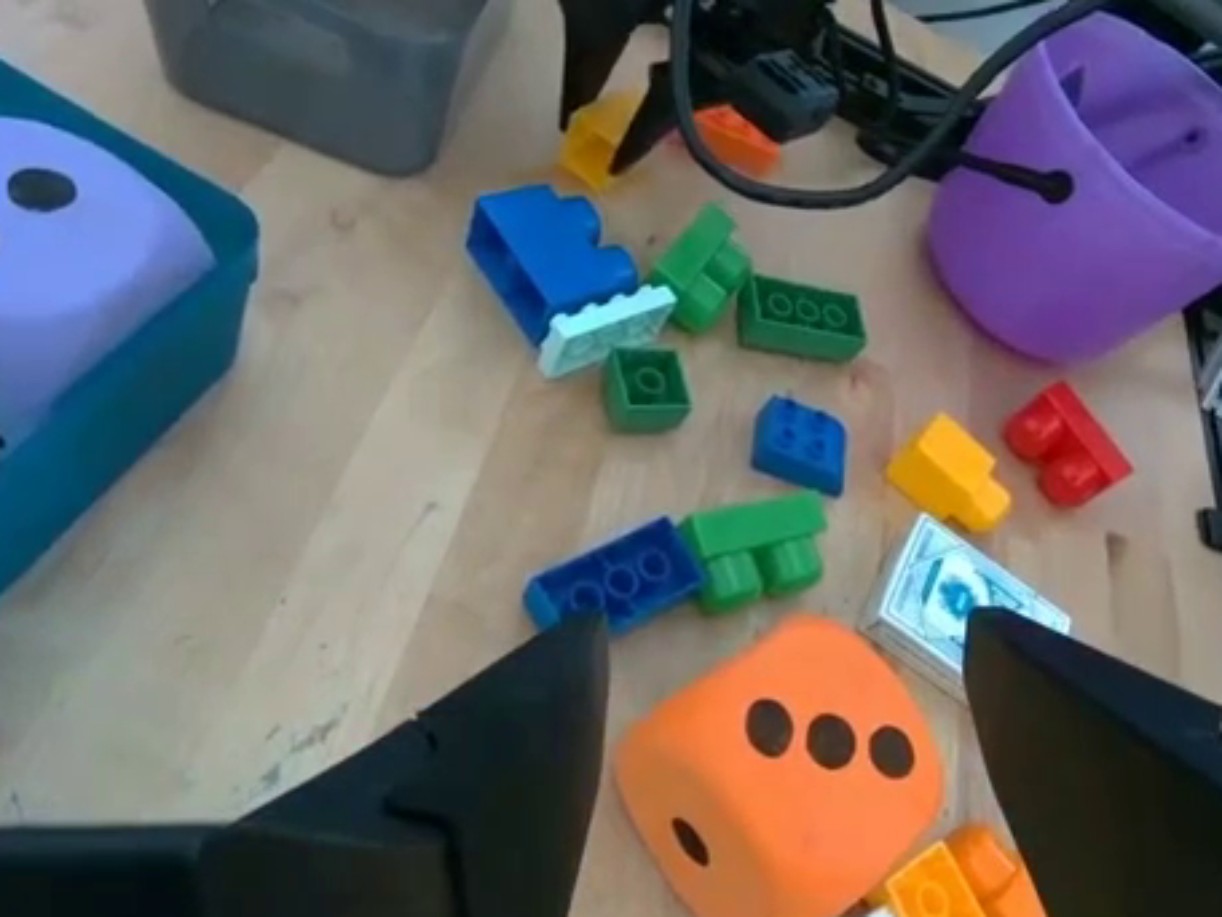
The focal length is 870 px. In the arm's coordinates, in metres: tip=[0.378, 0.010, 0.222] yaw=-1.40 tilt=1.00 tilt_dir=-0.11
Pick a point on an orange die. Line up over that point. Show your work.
Orange die: pixel (773, 773)
Where the gripper would land: (463, 899)
Offset right in the image ≈ 0.073 m
Offset up in the image ≈ 0.028 m
Image right, in the arm's axes = (cos(yaw), sin(yaw)) = (cos(-1.40), sin(-1.40)) = (0.170, -0.985)
Image up, in the arm's axes = (-sin(yaw), cos(yaw)) = (0.985, 0.170)
Move = offset right × image right + offset up × image up = 0.073 × (0.170, -0.985) + 0.028 × (0.985, 0.170) = (0.040, -0.067) m
New position = tip + move = (0.378, 0.010) + (0.040, -0.067) = (0.418, -0.057) m
Length of the move = √(0.040² + (-0.067)²) = 0.078 m
Lined up before the move (within 0.02 m)? 0.078 ≥ 0.02, so no
